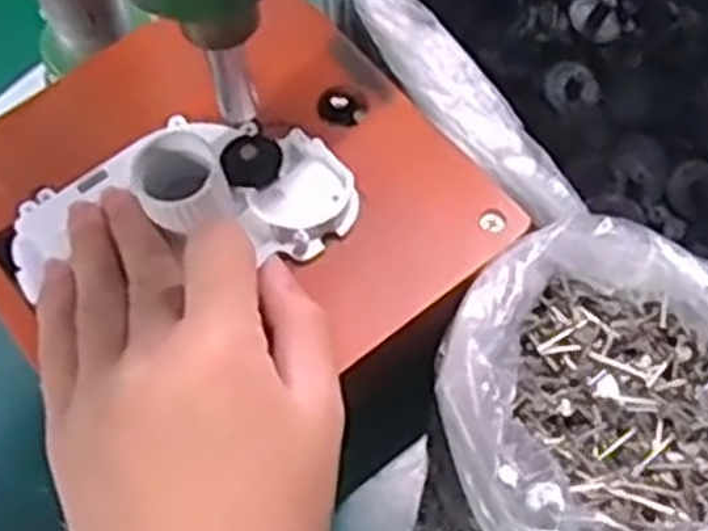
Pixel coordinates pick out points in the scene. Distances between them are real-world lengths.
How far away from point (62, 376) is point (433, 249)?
12.1 centimetres

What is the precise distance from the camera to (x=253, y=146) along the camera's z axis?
13.10 inches

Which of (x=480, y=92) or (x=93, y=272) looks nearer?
(x=93, y=272)

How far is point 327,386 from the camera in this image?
28.8cm

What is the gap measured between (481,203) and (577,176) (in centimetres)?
3.5

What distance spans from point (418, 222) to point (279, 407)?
0.091 meters

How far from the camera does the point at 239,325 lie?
268 millimetres

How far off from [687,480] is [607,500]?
24mm

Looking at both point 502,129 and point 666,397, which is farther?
point 502,129

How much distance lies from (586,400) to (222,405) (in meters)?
0.116

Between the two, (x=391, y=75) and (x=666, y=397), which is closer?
(x=666, y=397)

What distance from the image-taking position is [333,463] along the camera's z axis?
11.14 inches

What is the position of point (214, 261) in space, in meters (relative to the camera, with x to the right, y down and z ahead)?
(-0.039, -0.001, 0.281)

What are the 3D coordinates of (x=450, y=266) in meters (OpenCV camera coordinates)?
(0.031, 0.000, 0.324)

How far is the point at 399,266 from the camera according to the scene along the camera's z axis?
32.4 centimetres

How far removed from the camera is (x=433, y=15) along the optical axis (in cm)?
35.2

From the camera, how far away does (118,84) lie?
0.358m

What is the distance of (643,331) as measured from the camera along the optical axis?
31.2cm

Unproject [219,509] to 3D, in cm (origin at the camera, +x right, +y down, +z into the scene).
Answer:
(-3.3, 6.0, 25.1)

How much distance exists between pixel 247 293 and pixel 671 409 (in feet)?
0.431

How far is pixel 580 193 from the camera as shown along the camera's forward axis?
0.335m
